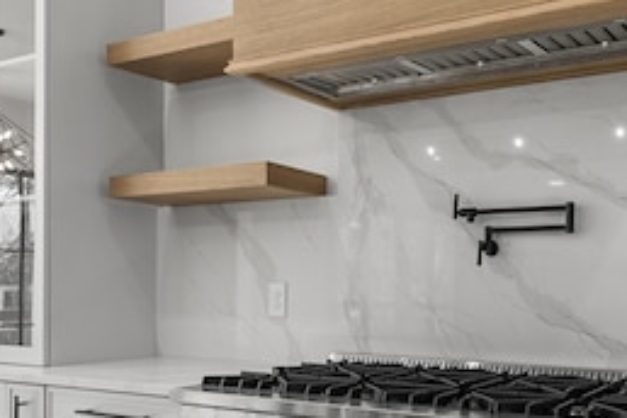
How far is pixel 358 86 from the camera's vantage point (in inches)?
96.5

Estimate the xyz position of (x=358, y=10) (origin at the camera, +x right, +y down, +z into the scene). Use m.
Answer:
(0.13, -0.50, 2.04)

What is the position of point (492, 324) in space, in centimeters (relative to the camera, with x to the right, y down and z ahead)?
(54, 35, 229)

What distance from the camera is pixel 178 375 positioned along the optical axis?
2.53 m

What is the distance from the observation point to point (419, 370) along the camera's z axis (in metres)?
2.22

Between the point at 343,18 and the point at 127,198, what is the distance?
130 cm

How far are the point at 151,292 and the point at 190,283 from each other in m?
0.19

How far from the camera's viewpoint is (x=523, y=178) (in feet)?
7.45

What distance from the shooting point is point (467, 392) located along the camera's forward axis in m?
1.73

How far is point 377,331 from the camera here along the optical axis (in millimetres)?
2559

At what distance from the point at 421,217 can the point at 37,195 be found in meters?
1.35

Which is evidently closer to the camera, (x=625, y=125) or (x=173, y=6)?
(x=625, y=125)

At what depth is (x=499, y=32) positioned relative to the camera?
1837 mm

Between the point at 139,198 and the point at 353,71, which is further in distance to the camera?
the point at 139,198

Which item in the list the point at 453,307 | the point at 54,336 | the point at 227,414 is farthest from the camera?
the point at 54,336

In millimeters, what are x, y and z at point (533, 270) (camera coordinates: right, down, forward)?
(652, 182, 2227)

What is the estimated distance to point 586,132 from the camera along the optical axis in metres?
2.15

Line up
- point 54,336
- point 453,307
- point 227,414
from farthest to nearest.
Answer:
point 54,336 → point 453,307 → point 227,414

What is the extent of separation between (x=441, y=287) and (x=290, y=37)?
869 millimetres

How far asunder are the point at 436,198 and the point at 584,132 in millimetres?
525

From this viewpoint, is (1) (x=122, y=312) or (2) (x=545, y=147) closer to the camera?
(2) (x=545, y=147)

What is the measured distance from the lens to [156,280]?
3.26 meters

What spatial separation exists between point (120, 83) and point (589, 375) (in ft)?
6.78
